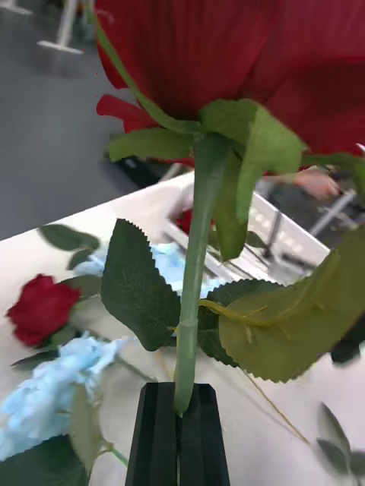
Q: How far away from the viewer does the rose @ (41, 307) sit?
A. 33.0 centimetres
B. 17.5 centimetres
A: A.
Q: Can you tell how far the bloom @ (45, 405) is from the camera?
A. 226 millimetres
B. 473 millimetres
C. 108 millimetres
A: A.
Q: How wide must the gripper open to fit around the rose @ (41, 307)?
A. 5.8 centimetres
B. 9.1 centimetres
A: A.
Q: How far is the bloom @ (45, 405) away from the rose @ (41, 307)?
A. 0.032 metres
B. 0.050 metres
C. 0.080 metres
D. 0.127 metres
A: D.
